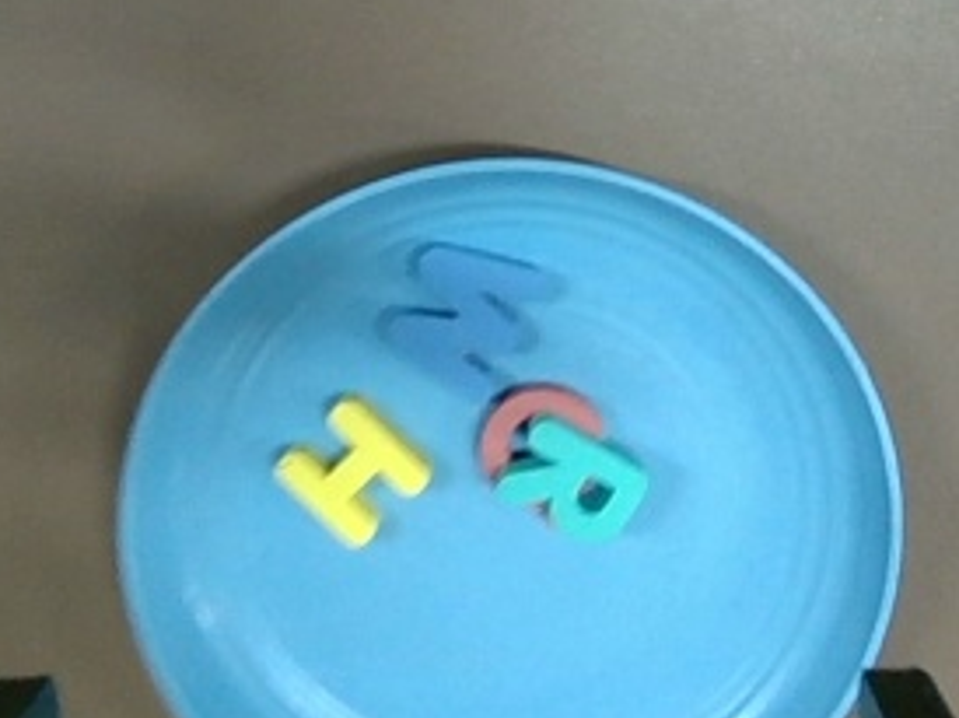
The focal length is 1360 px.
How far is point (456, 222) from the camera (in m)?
0.342
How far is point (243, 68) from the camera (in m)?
0.345
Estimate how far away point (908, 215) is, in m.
0.354
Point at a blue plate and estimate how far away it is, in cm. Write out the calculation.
Position in the image: (519, 649)
Edges: (120, 525), (901, 525)
Span in the image = 901 − 120 = 781 px
Physical span ≈ 19.7 cm
Distance from the camera = focal length × physical span ÷ span in the image = 1360 × 19.7 ÷ 781 = 34.3 cm
